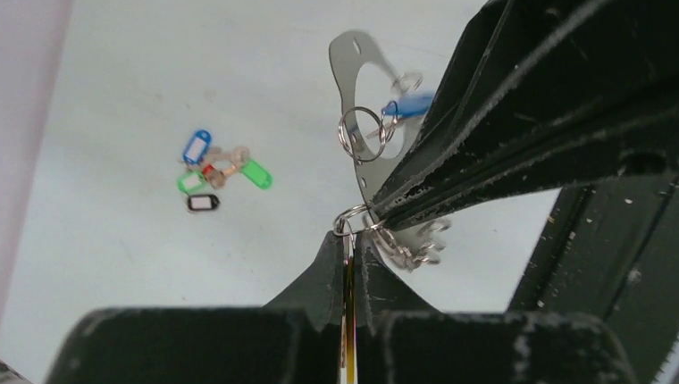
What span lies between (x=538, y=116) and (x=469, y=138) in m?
0.017

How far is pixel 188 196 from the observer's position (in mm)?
523

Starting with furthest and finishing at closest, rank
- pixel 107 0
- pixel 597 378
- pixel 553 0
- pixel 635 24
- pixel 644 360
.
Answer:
1. pixel 107 0
2. pixel 644 360
3. pixel 553 0
4. pixel 635 24
5. pixel 597 378

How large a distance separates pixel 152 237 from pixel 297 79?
11.97 inches

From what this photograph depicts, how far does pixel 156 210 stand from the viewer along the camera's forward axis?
0.543m

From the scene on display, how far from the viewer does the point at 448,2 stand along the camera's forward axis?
0.397 meters

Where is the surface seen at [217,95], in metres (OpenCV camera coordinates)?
(-0.156, -0.125, 0.499)

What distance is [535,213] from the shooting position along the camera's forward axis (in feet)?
1.254

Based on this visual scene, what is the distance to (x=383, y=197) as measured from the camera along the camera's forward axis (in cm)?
13.1

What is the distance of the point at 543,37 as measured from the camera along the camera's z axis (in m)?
0.106

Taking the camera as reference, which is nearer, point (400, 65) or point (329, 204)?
point (400, 65)

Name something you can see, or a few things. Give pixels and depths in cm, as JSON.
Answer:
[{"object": "pale green table", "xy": [136, 55], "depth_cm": 54.0}]

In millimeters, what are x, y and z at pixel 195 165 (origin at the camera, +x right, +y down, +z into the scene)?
(-189, -35, 512)

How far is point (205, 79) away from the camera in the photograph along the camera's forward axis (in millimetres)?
504

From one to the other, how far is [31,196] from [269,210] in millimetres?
427

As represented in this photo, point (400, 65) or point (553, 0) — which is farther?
point (400, 65)

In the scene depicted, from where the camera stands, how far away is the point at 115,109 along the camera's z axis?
0.558 m

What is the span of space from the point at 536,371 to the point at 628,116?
7.0 centimetres
